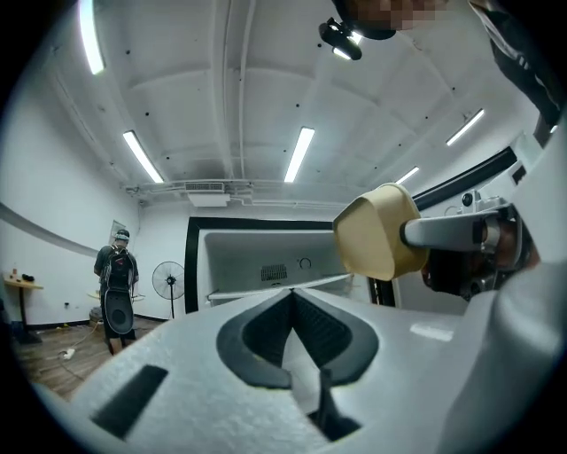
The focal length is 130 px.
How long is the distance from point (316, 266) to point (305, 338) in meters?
0.421

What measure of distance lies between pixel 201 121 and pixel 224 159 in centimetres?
82.3

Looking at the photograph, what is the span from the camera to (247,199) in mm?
3125

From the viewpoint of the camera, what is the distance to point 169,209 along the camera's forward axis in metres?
2.918

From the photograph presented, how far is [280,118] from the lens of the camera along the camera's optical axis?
206.7cm

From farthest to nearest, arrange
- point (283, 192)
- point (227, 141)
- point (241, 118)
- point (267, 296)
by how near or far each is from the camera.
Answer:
1. point (283, 192)
2. point (227, 141)
3. point (241, 118)
4. point (267, 296)

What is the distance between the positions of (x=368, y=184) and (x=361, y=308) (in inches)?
219.39

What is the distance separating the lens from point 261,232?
9.93 inches

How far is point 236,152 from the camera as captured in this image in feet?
8.410

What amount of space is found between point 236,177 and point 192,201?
3.988 ft

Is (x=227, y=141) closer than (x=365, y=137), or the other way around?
(x=227, y=141)

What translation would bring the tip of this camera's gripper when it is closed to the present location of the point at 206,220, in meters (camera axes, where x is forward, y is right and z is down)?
(0.111, -0.152, -0.063)

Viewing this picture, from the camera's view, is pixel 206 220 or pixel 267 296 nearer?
pixel 267 296

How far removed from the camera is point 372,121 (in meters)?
2.165

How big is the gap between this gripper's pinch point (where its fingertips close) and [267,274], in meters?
0.333

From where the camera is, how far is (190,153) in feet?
7.405

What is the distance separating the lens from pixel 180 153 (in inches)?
85.52

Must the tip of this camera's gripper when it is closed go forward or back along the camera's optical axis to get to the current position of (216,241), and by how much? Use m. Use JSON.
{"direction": "forward", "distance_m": 0.132}

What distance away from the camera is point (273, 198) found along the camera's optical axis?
3489 millimetres

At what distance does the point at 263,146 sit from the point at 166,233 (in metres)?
3.195

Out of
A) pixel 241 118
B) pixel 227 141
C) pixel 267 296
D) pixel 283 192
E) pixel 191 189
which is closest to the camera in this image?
pixel 267 296

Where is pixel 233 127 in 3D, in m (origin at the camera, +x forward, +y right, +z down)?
(2.007, -0.963, -1.777)

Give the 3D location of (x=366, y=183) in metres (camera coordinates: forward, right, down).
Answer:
(4.405, 2.926, -1.569)

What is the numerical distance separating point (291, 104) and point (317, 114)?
54.5 cm

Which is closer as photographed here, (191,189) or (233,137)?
(233,137)

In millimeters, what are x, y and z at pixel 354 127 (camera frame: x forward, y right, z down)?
(2346, 1475, -2141)

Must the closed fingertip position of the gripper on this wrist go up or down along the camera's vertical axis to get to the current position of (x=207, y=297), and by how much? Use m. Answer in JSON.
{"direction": "down", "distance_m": 0.074}
